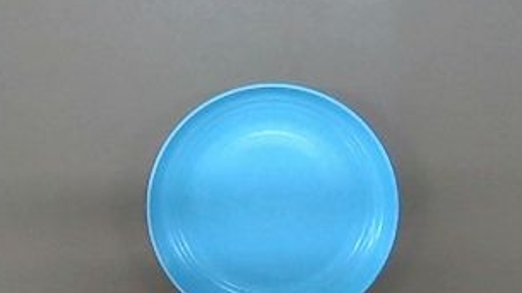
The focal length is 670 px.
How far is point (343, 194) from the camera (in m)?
0.53
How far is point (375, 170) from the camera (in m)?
0.52
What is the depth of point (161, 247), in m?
0.52
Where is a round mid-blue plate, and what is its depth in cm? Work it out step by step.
Pixel: (271, 187)
Edge pixels: (148, 207), (397, 207)
Size in pixels = 397 - 148 = 249 px
Actual size ≈ 19.4 cm
Distance = focal length * actual size / size in pixels = 670 * 19.4 / 249 = 52.2 cm
